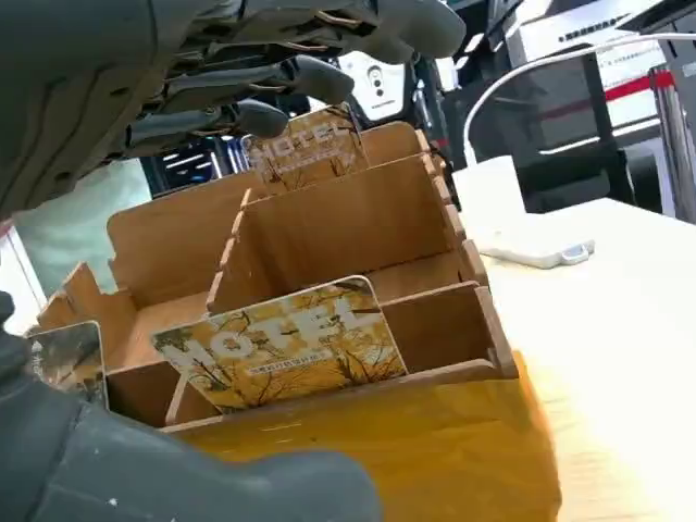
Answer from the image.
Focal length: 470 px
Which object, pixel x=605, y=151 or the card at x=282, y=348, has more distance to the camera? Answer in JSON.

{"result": "pixel x=605, y=151"}

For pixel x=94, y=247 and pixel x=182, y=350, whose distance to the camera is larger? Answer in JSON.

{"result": "pixel x=94, y=247"}

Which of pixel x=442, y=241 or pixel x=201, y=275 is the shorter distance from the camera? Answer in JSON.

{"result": "pixel x=442, y=241"}

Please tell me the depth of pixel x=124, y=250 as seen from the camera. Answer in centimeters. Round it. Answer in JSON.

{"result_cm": 28}

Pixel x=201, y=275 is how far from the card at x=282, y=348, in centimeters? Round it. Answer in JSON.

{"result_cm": 18}

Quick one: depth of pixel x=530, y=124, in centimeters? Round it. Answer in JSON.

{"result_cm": 139}

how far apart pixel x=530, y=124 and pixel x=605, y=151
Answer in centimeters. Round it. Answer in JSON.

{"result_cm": 22}

